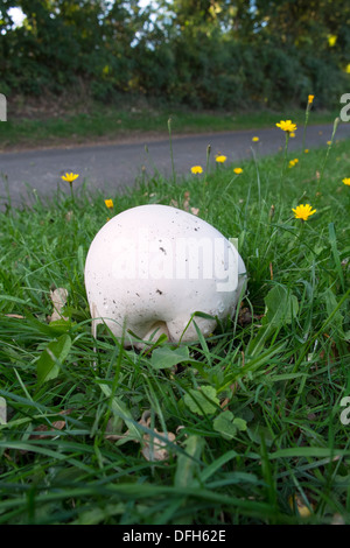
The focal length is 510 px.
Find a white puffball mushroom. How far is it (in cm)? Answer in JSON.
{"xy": [161, 275], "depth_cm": 73.7}
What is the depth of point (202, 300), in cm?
75.2
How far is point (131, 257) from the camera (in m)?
0.745
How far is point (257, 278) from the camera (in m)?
0.901
